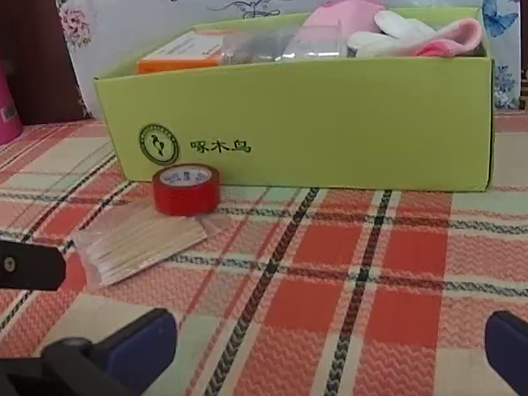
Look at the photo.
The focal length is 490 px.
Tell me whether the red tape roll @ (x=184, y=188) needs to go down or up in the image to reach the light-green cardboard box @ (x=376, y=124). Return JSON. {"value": "up"}
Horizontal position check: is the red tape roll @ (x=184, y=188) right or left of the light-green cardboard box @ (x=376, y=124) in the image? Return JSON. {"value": "left"}
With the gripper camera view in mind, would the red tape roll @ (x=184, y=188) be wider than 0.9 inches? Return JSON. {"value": true}
